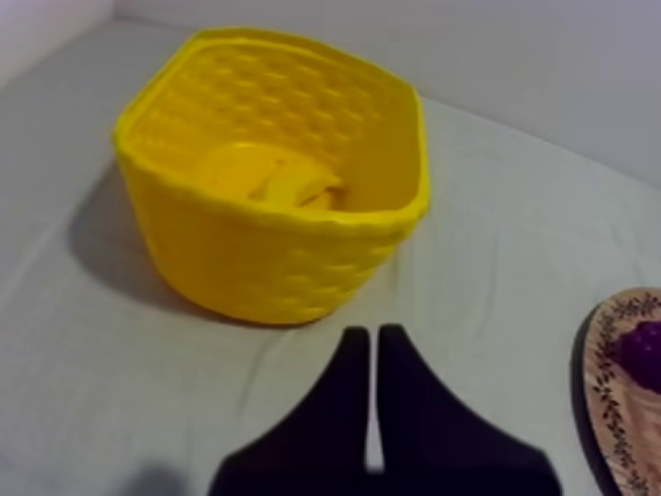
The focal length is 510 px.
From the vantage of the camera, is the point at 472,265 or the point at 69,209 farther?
the point at 472,265

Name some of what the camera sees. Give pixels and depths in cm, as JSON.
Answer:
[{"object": "banana", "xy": [272, 178], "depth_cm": 44.0}, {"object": "basket", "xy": [255, 264], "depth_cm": 28.7}]

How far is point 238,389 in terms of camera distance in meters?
0.307

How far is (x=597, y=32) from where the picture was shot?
1.820 feet

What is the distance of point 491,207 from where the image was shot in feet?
1.707

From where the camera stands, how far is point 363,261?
303mm

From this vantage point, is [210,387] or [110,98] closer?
[210,387]

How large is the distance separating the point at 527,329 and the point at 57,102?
538mm

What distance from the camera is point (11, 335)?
0.290m

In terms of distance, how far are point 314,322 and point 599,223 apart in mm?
396

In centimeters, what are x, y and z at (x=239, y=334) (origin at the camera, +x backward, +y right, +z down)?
(-34.0, -6.2, 5.8)

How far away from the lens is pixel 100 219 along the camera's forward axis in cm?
38.9

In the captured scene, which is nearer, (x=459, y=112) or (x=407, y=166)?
(x=407, y=166)

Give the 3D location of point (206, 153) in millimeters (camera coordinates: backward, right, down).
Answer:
(-438, -110, -83)

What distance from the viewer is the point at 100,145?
0.460m

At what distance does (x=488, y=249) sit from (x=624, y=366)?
0.170m

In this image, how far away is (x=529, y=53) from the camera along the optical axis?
596 mm

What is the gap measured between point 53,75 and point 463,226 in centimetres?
51.9
